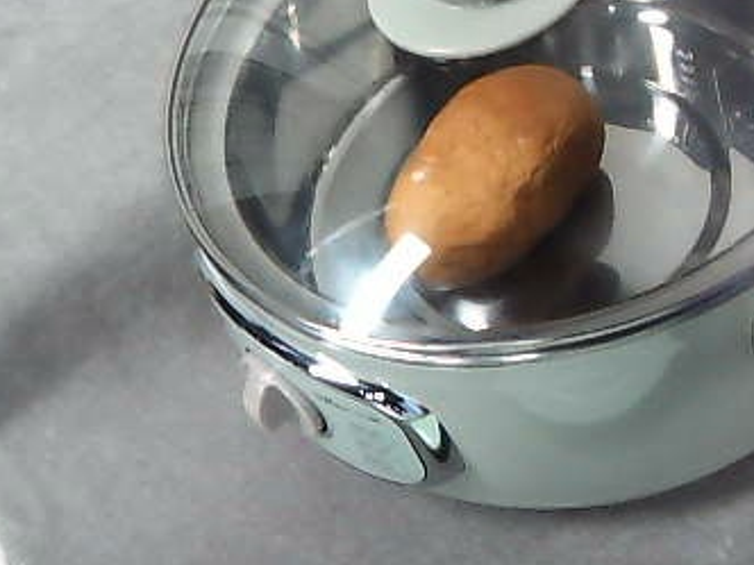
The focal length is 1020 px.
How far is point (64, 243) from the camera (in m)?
0.563
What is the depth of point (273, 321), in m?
0.332
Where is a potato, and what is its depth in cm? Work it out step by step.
Position in the image: (503, 162)
Opposite edges: (426, 240), (580, 86)
Span in the image = √((580 − 426)² + (240 − 86)²) = 218 px
Real span ≈ 7.8 cm
Distance = focal length × real span / span in the image = 1020 × 7.8 / 218 = 36.5 cm
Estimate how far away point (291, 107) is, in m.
0.427
